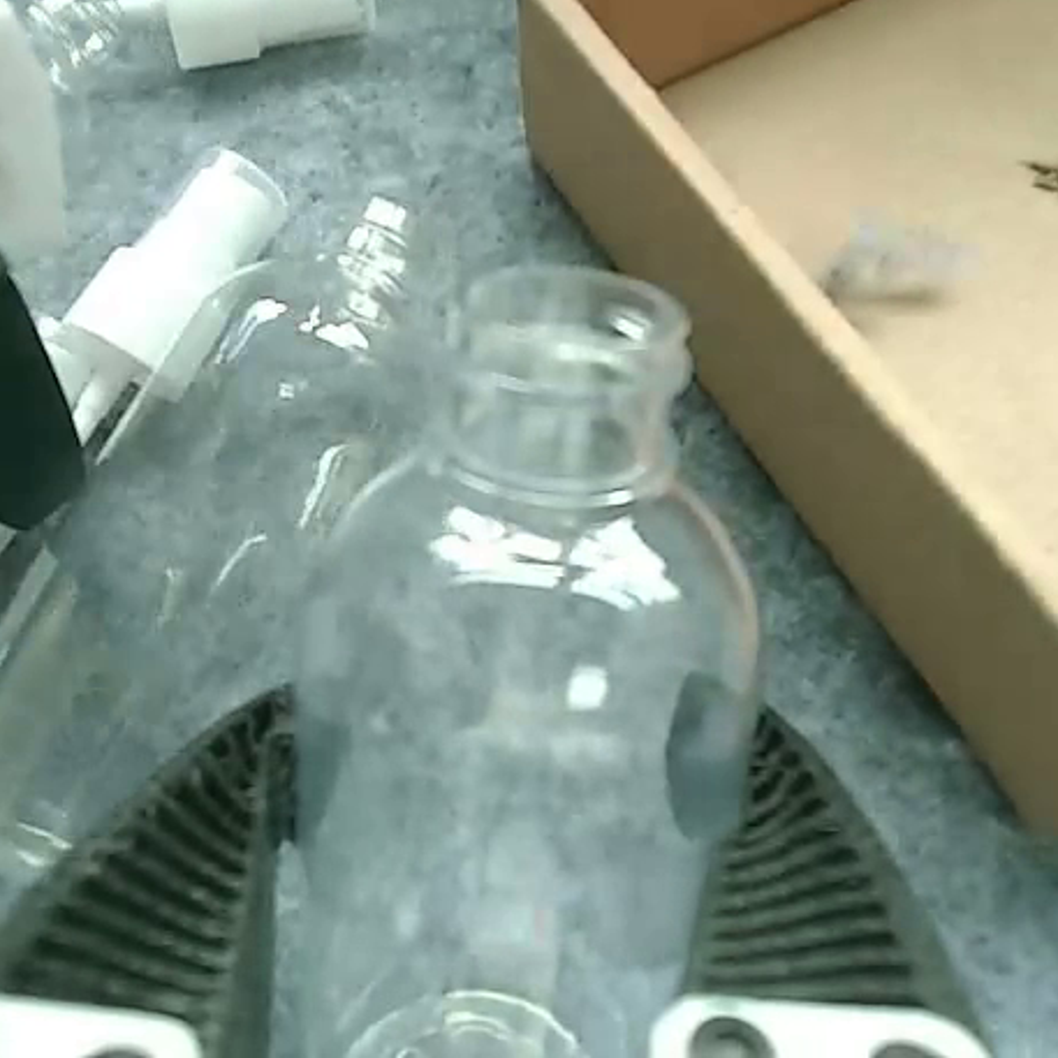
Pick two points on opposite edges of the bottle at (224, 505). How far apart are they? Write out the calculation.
Actual size ≈ 13.4 cm
Endpoints: (14, 876), (397, 204)
Apparent size = √((397 - 14)² + (876 - 204)²) = 773 px
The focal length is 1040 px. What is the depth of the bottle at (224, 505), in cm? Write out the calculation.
Distance = focal length · actual size / apparent size = 1040 · 13.4 / 773 = 18.0 cm
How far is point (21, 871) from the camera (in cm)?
15.7
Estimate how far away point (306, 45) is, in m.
0.22
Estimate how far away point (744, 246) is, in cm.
14.8
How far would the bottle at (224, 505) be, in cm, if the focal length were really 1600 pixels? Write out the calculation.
Distance = focal length · actual size / apparent size = 1600 · 13.4 / 773 = 27.7 cm
